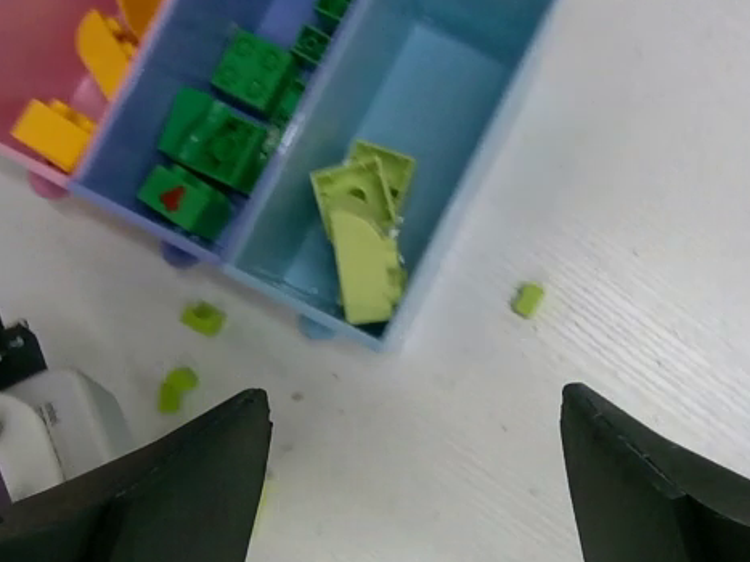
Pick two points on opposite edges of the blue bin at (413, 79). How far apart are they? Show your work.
Actual size ≈ 15.2 cm
Edges: (160, 19), (477, 177)
Size in pixels = √((477 − 160)² + (177 − 19)²) = 354 px
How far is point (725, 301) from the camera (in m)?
0.320
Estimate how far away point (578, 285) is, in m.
0.323
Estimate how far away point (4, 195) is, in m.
0.340
